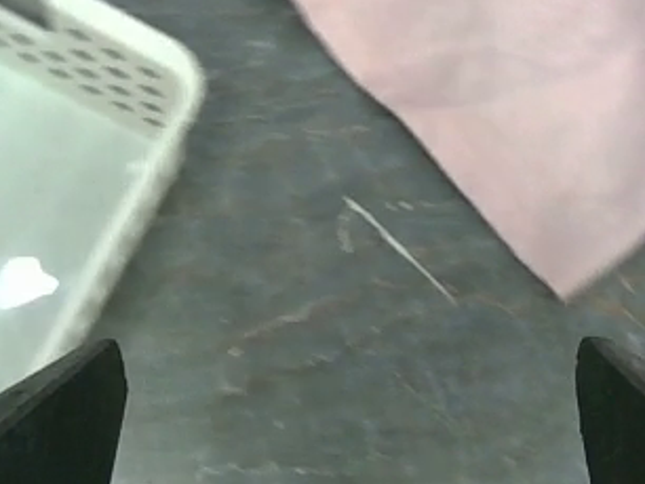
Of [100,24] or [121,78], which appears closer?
[100,24]

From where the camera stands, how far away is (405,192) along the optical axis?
1.259 feet

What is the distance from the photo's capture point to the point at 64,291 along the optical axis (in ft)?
1.16

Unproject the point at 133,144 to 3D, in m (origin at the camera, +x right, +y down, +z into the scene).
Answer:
(-0.084, -0.044, 0.371)

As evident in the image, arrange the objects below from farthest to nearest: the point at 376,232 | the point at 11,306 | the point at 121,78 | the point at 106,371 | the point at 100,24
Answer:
the point at 376,232 → the point at 11,306 → the point at 121,78 → the point at 100,24 → the point at 106,371

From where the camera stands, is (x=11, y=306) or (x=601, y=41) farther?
(x=601, y=41)

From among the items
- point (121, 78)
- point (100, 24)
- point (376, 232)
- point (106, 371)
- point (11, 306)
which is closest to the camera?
point (106, 371)

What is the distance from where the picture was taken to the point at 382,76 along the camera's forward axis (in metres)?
0.39

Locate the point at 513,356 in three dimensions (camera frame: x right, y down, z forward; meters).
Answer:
(0.088, 0.053, 0.375)

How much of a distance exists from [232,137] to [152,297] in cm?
8.1

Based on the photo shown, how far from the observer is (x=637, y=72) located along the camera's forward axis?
1.302 ft

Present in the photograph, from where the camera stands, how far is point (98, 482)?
0.14m

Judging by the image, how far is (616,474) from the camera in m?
0.12

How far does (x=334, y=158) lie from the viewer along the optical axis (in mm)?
383

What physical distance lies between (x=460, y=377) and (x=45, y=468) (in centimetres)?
27.8

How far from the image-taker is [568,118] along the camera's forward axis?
1.279 ft

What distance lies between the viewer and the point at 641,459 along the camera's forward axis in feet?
0.37

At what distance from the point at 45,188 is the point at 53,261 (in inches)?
1.29

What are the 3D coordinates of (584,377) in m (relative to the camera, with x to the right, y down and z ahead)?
(0.046, 0.024, 0.142)

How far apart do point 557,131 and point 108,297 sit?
220 mm

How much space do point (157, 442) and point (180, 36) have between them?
183 millimetres

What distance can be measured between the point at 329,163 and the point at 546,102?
0.11m

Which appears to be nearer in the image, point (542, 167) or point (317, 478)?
point (317, 478)
